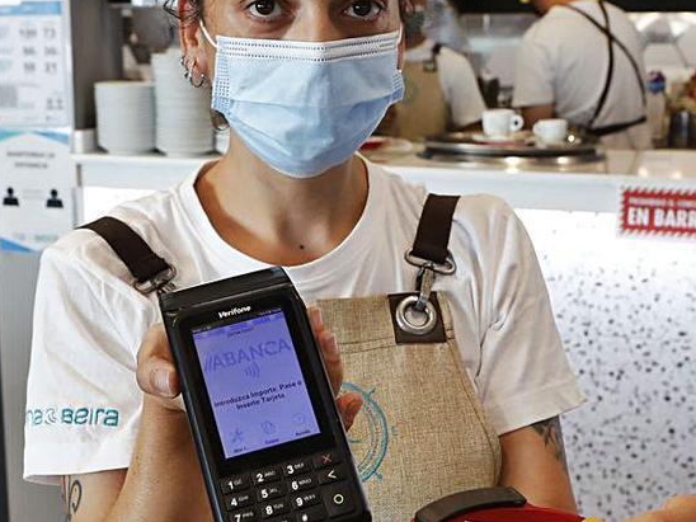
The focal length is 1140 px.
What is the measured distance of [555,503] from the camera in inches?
50.9

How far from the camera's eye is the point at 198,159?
2793 millimetres

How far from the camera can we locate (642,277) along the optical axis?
268 cm

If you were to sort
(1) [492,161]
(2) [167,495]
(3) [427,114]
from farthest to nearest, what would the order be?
(3) [427,114]
(1) [492,161]
(2) [167,495]

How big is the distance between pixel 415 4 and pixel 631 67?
3.08m

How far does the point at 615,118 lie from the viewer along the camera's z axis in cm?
438

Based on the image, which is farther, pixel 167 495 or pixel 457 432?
pixel 457 432

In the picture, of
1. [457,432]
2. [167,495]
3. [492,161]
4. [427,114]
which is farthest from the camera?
[427,114]

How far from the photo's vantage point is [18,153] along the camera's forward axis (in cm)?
292

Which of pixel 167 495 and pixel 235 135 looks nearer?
pixel 167 495

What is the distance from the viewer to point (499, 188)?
8.68ft

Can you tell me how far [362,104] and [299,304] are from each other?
0.42 metres

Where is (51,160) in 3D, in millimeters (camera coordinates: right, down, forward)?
(-764, -258, 2899)

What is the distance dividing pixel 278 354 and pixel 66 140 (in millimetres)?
2065

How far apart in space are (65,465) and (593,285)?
1763mm

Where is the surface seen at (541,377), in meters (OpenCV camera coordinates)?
(0.22, 0.14, 1.33)

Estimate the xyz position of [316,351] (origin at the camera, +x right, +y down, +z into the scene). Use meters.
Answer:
(-0.03, 0.08, 0.96)

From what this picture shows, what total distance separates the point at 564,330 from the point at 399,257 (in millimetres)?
1493

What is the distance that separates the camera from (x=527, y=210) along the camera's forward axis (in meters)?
2.69

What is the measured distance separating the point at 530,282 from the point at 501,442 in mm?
190

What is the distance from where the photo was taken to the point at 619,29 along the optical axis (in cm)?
432

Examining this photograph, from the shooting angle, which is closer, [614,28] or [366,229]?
[366,229]

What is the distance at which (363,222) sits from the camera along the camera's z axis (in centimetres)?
134
